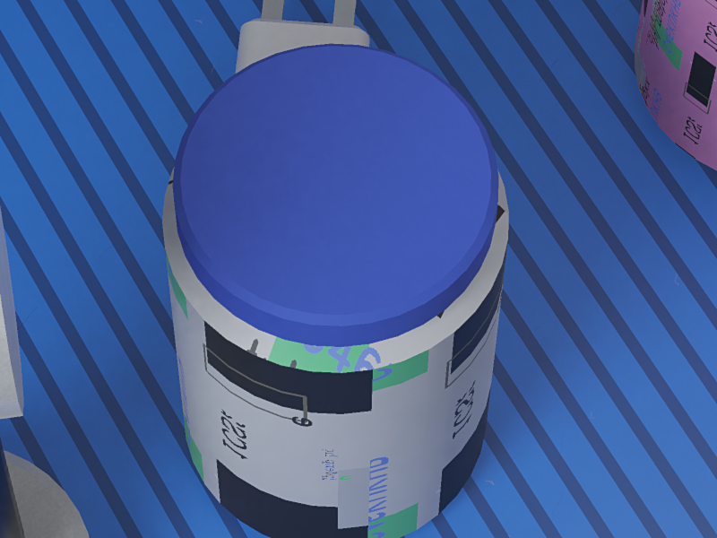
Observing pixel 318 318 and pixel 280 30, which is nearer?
pixel 318 318

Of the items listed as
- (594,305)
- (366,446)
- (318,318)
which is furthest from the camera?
(594,305)

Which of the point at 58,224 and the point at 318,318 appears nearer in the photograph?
the point at 318,318

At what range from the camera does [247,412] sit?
704 mm

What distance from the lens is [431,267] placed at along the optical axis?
0.661 m

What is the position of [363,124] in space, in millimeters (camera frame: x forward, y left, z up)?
(680, -1, 36)

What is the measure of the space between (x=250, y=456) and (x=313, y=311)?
0.279 ft

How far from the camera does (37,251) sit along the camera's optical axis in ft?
2.690

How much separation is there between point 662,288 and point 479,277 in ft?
0.491

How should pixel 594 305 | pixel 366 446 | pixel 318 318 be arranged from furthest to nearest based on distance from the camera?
pixel 594 305
pixel 366 446
pixel 318 318

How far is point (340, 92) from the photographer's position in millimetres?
684

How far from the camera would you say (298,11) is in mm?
861

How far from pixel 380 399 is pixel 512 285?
0.138 metres

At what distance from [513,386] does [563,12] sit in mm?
131

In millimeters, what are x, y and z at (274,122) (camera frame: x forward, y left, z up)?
(680, 21, 36)

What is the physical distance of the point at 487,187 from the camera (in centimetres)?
67.1

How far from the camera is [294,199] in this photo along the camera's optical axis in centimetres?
66.9

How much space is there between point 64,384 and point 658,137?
196 millimetres

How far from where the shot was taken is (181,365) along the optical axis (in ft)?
2.399

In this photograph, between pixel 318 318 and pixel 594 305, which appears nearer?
pixel 318 318

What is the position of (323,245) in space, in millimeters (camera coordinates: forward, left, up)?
(663, 9, 6)

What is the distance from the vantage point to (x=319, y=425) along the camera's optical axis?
697 millimetres

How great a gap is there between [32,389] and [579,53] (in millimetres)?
200
